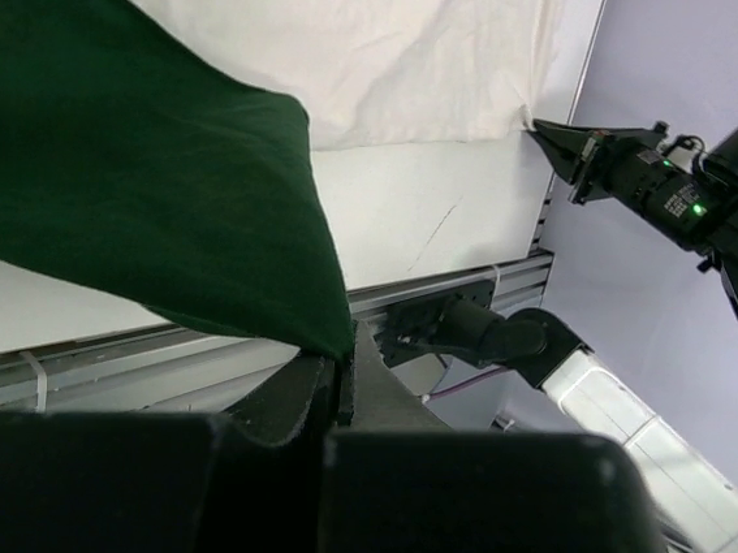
Estimate how far the spot at (732, 160) lies from the spot at (18, 285) in the physical scene. Use inches. A rough figure will do. 21 in
Is it the case that the spot at (398, 201) lies farther from the camera than the spot at (287, 371)? Yes
Is the distance from the camera to the spot at (280, 46) greater than the distance to the spot at (18, 285)? Yes
Kindly provide the distance between the spot at (287, 371) and the spot at (398, 201). Use inches. A rough figure will do. 14 in
